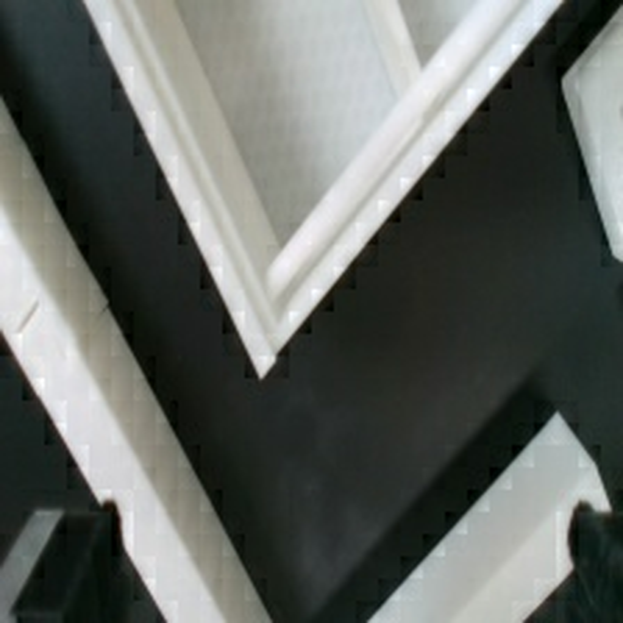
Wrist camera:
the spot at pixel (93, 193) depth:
19 cm
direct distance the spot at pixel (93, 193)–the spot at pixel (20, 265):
3 cm
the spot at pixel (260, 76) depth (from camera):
18 cm
